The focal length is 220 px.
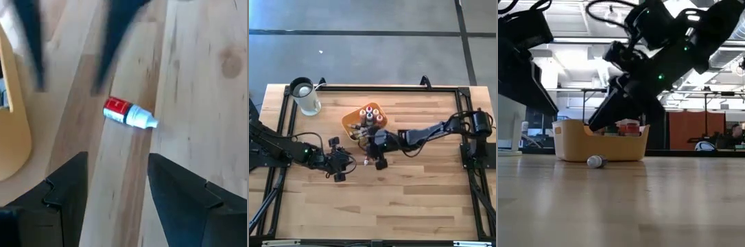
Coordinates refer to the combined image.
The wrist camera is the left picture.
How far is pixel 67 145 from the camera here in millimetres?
202

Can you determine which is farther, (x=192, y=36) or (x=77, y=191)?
(x=192, y=36)

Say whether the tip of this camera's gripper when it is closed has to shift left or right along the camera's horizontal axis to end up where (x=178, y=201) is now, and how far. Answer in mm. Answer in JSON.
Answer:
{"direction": "right", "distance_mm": 19}

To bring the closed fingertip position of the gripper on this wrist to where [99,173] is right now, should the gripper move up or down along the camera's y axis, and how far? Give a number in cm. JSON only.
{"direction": "down", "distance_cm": 2.2}

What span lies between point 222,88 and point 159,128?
69 mm

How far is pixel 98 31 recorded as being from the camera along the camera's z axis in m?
0.264

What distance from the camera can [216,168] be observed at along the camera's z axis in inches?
7.11

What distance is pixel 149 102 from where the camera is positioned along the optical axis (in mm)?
213

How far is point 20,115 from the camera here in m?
0.180

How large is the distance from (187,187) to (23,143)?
0.150 m

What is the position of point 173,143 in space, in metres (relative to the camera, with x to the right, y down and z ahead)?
(0.041, 0.017, 0.193)

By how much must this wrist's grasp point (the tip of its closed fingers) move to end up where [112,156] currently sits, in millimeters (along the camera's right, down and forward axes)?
(-9, 9, 83)

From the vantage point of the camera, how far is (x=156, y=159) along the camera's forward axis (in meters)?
0.099

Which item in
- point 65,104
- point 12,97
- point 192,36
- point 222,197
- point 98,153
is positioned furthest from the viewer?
point 192,36

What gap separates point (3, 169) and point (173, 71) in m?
0.179

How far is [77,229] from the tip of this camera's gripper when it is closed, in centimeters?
4.0

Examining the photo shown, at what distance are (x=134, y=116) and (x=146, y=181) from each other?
5.5cm

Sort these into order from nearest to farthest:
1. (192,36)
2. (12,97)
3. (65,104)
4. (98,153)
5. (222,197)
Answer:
1. (222,197)
2. (12,97)
3. (98,153)
4. (65,104)
5. (192,36)

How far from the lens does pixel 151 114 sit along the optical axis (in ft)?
0.681

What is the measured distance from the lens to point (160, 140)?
0.195 metres

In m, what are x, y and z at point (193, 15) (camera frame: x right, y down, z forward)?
(0.077, -0.121, 0.257)

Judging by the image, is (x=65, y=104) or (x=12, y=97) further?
(x=65, y=104)

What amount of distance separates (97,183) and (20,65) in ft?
0.562

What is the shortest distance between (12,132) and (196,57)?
0.608 feet

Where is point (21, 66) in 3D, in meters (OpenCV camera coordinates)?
(-0.121, -0.068, 0.253)

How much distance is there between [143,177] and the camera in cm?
18.3
